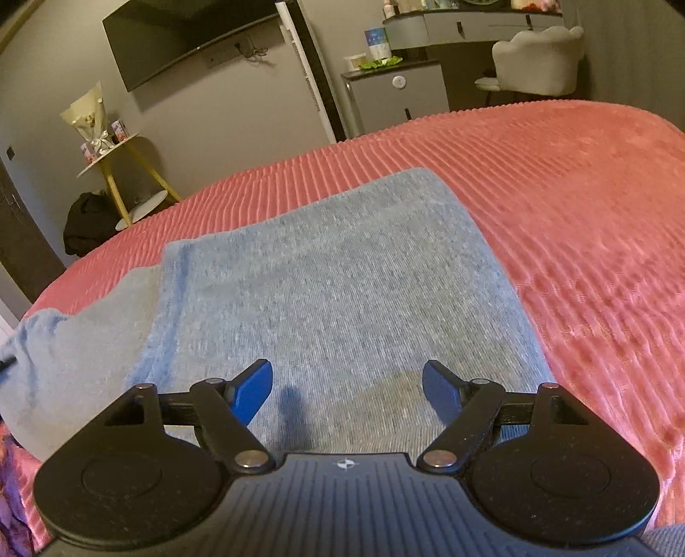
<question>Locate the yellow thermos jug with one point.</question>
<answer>This photo doesn't show any yellow thermos jug.</answer>
<question>Distance, the spot at (256,426) to the spot at (601,166), in inches? Reply in plain English.</question>
<answer>Somewhere around 15.5 in.</answer>
<question>At which pixel can you see a pink ribbed bed, and how far away, in inches?</question>
<answer>(578,214), 8.1 in</answer>
<question>Under 10 in from the camera, the spot at (281,438)?</question>
<answer>yes</answer>
